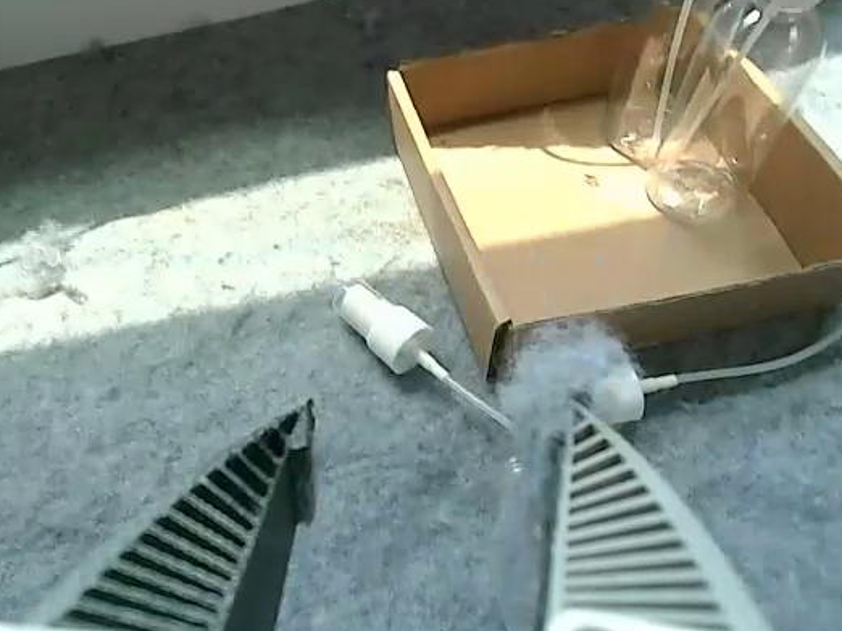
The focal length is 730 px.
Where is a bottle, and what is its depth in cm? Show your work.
Pixel: (762, 45)
Endpoints: (701, 38), (797, 94)
Apparent span = √((797 - 701)² + (94 - 38)²) = 111 px
True span ≈ 4.0 cm
Distance from the camera = focal length · true span / apparent span = 730 · 4.0 / 111 = 26.3 cm
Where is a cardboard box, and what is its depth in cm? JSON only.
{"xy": [547, 228], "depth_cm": 32.9}
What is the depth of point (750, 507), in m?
0.253
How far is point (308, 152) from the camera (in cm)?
37.1
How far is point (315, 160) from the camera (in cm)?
36.7
